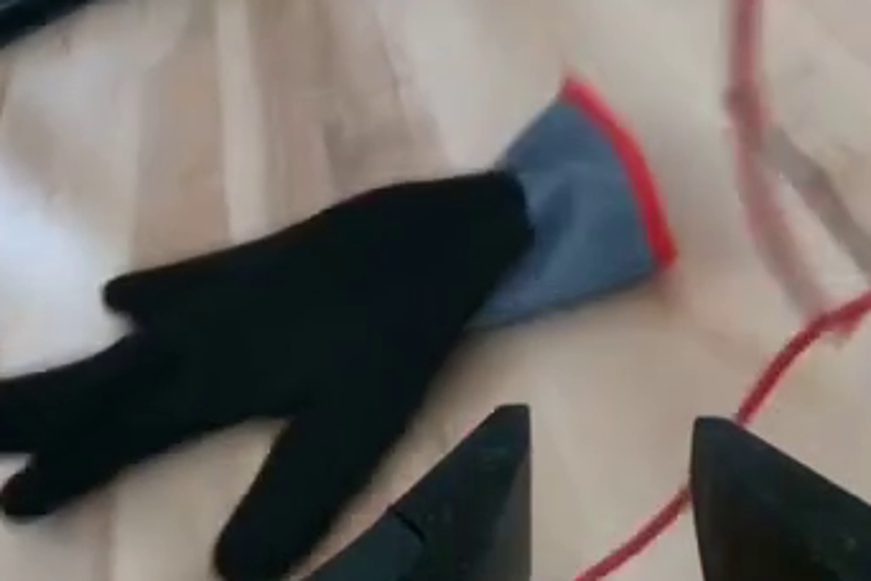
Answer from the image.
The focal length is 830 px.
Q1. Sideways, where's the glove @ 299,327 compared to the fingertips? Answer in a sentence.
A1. To be in line with the glove @ 299,327, the fingertips should slide 8.4 cm to the left.

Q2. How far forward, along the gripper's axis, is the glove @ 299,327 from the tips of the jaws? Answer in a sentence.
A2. The axial distance from the jaws to the glove @ 299,327 is 13.6 cm.

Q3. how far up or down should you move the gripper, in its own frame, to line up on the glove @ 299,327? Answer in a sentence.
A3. The up/down offset of the glove @ 299,327 from the tool axis, in the gripper frame, is 3.9 cm down.

